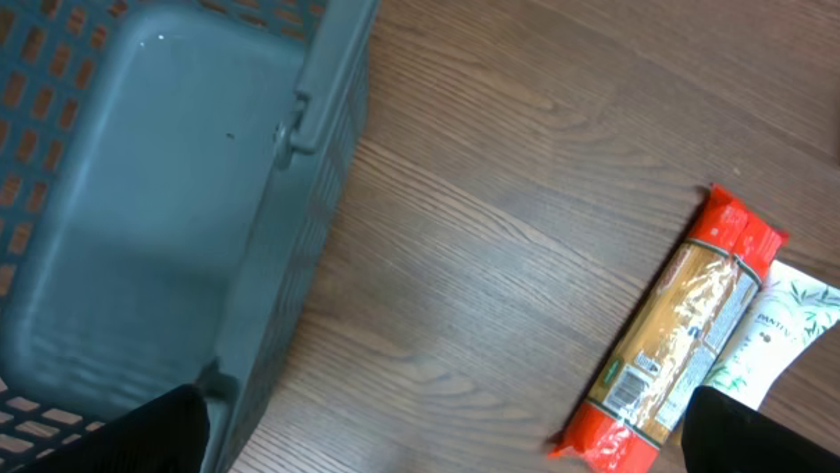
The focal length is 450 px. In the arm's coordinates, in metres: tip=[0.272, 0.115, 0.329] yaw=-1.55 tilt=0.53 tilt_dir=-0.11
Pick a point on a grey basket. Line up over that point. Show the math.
Grey basket: at (178, 106)
Where the gripper would land: (409, 312)
Gap right in the picture: about -0.217 m
Gap up in the picture: about 0.188 m
Picture right, in the arm's axes = (cos(yaw), sin(yaw)) = (cos(-1.55), sin(-1.55)) = (0.021, -1.000)
Picture up, in the arm's axes = (-sin(yaw), cos(yaw)) = (1.000, 0.021)
Move = gap right * picture right + gap up * picture up = -0.217 * (0.021, -1.000) + 0.188 * (1.000, 0.021) = (0.183, 0.221) m
Target = tip + move = (0.272, 0.115) + (0.183, 0.221) = (0.455, 0.336) m
Distance to move = sqrt(0.183^2 + 0.221^2) = 0.287 m
Lined up to begin with (within 0.02 m)? 0.287 >= 0.02, so no
